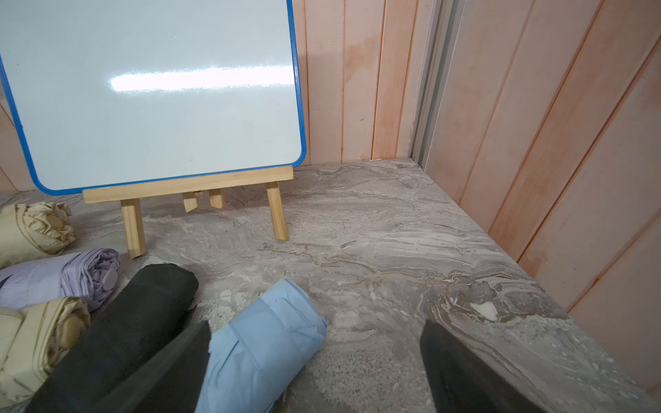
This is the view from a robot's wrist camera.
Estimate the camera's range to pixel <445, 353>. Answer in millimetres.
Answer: About 81 millimetres.
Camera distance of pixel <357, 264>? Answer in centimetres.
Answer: 26.7 centimetres.
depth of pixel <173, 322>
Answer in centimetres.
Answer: Around 19.8 centimetres.
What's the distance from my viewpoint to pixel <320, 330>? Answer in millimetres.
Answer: It's about 176 millimetres away.
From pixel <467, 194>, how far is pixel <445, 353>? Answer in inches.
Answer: ~14.5 inches
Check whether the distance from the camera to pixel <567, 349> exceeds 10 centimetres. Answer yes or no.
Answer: yes
